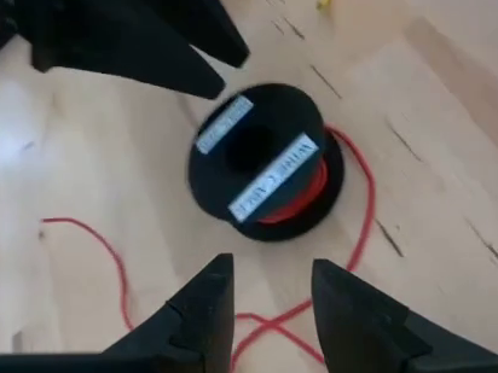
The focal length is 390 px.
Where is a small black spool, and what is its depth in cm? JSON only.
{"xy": [265, 124], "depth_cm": 17.3}
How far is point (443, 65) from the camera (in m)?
0.179
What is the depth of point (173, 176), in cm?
23.6
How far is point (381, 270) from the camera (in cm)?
16.1
